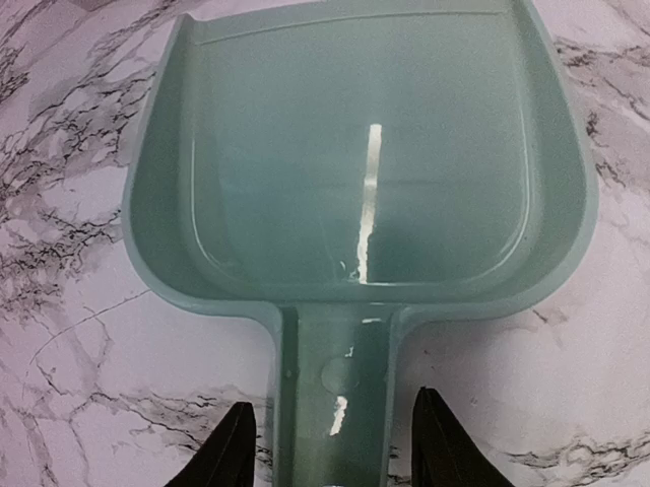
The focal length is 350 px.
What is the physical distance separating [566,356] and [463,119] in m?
0.087

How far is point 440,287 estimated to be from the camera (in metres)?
0.102

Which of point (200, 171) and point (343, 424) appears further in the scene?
point (200, 171)

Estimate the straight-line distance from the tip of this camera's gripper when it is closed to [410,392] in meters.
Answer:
0.030

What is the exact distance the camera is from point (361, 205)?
0.111 m

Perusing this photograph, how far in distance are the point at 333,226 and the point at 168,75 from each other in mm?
87

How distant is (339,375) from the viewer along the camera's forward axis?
83 millimetres

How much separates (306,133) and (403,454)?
115 millimetres

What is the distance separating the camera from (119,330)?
129 mm

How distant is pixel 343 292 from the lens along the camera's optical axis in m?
0.107

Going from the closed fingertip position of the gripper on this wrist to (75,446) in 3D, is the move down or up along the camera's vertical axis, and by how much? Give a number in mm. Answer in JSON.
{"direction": "down", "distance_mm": 56}

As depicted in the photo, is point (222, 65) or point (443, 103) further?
point (222, 65)

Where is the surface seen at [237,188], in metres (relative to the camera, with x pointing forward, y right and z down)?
(0.120, -0.028, -0.019)

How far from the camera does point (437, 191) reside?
10.6 centimetres

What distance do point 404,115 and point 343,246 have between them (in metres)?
0.049

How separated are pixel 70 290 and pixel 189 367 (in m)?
0.076

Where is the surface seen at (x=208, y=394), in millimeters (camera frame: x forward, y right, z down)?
(117, -40, 57)

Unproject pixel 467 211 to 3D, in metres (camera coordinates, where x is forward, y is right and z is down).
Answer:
(0.104, 0.048, -0.009)

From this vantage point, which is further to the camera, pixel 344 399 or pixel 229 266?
pixel 229 266

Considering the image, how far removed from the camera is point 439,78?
0.110 metres

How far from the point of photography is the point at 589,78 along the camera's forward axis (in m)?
0.097

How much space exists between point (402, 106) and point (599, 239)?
0.273 ft

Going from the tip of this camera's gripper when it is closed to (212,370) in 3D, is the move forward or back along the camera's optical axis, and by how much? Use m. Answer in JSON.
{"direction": "forward", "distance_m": 0.024}

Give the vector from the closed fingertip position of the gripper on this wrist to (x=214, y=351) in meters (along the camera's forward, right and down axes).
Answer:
(0.024, -0.038, -0.012)

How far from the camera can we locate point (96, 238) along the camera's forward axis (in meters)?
0.137
